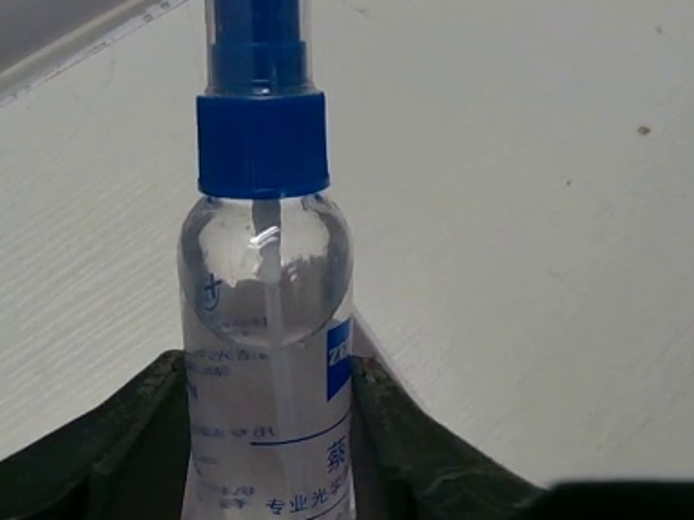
Weighing the surface at 658,477 against the surface at 511,194 for camera distance, the nearer is the surface at 658,477.
The scene depth at the surface at 301,298 is 13 cm.
A string stretched from the surface at 511,194 to the surface at 658,477 would measure 14 cm.
Given the surface at 158,513 and the surface at 122,223, the farther one from the lens is the surface at 122,223.
The range from the camera to the surface at 133,270 is 32 cm.
The range from the camera to the surface at 57,2 is 38 cm.
The distance separating the surface at 122,223 and the surface at 57,2 is roughly 14 cm.
